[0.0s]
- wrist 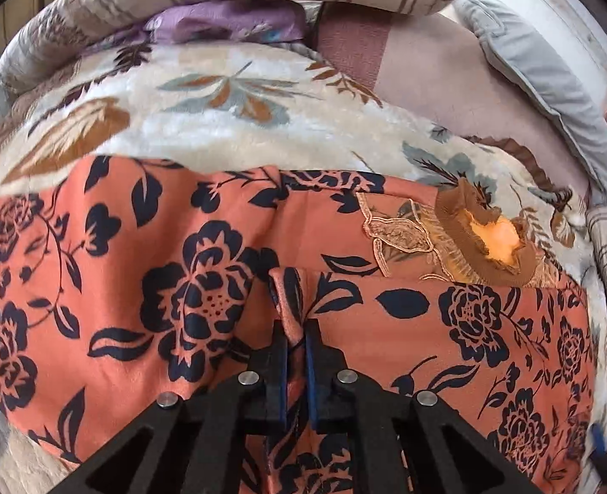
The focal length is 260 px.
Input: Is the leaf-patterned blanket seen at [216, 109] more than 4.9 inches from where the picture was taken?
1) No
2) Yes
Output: 2) Yes
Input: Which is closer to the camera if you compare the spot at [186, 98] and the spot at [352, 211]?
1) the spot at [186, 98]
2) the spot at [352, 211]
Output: 2) the spot at [352, 211]
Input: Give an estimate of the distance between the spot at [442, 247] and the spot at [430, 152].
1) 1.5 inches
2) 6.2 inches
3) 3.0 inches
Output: 2) 6.2 inches
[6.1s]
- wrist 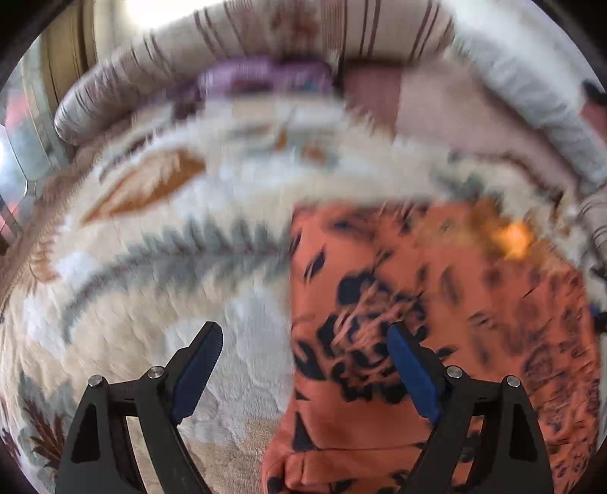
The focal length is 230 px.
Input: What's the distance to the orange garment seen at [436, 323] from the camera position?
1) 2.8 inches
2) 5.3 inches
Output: 2) 5.3 inches
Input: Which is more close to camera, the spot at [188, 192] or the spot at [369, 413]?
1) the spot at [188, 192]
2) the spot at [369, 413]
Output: 2) the spot at [369, 413]
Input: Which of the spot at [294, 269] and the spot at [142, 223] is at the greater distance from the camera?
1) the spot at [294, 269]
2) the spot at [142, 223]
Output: 2) the spot at [142, 223]
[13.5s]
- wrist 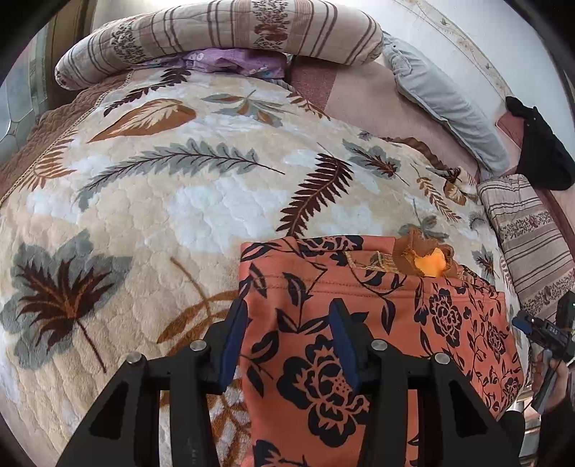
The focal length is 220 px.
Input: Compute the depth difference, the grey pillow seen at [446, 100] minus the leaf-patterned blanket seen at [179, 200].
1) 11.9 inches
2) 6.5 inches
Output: 2) 6.5 inches
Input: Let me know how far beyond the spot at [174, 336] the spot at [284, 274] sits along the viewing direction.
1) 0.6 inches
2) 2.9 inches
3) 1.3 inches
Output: 3) 1.3 inches
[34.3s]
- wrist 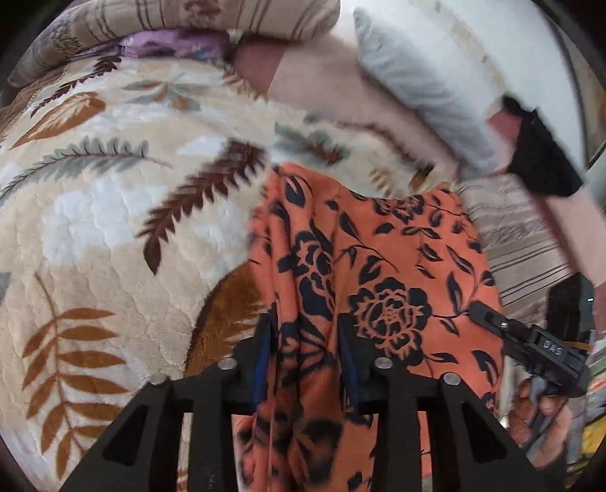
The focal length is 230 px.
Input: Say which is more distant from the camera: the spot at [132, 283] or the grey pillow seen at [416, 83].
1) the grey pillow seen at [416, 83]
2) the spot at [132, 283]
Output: 1) the grey pillow seen at [416, 83]
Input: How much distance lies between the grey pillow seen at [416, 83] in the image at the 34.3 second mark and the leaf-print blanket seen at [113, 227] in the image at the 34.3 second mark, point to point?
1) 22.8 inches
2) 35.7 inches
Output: 1) 22.8 inches
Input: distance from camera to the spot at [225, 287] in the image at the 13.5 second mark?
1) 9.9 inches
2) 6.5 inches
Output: 2) 6.5 inches
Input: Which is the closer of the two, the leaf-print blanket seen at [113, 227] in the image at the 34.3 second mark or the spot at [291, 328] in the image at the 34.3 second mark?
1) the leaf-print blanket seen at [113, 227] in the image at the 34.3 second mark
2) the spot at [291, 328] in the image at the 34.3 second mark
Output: 2) the spot at [291, 328] in the image at the 34.3 second mark
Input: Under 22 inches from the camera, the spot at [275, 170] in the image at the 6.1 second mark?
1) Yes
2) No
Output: 1) Yes
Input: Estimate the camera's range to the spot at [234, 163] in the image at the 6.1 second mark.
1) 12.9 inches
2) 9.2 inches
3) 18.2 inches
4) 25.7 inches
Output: 2) 9.2 inches
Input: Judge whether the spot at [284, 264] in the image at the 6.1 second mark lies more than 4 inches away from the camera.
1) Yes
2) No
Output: 1) Yes
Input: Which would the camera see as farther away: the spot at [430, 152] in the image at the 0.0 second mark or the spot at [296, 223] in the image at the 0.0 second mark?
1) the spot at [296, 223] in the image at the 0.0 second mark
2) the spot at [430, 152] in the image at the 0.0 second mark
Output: 2) the spot at [430, 152] in the image at the 0.0 second mark
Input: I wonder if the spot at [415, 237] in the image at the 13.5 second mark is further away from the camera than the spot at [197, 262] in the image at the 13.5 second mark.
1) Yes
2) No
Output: 1) Yes
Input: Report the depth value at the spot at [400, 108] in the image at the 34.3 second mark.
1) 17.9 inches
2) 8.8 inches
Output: 1) 17.9 inches
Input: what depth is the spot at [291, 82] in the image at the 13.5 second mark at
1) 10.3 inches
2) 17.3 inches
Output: 2) 17.3 inches
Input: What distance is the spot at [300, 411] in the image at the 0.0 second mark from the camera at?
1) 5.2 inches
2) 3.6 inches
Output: 2) 3.6 inches
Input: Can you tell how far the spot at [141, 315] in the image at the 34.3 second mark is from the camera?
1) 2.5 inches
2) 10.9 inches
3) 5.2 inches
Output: 3) 5.2 inches
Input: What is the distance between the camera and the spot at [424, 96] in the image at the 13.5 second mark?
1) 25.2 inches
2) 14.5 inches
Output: 2) 14.5 inches
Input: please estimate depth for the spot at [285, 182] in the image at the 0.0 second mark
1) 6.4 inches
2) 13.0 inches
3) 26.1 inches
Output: 1) 6.4 inches
